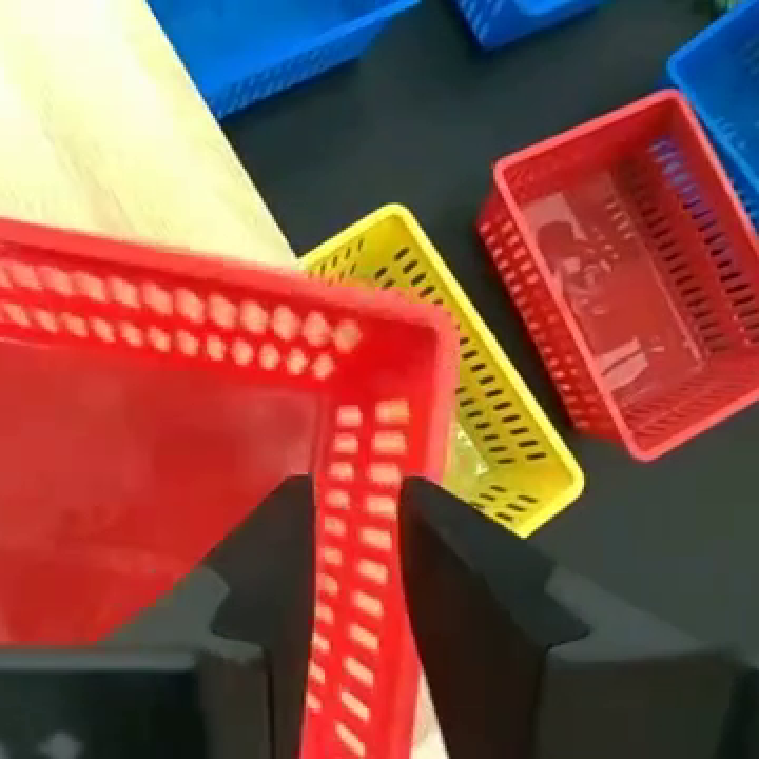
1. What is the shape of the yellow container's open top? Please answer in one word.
Rectangular
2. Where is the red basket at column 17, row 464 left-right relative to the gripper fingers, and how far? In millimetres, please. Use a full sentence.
Relative to the jaws, the side-to-side position of the red basket at column 17, row 464 is 80 millimetres to the left.
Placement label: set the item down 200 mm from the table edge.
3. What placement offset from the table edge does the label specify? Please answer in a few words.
200 mm
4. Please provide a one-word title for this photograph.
Baskets
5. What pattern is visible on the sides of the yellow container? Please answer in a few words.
Rows of small slots
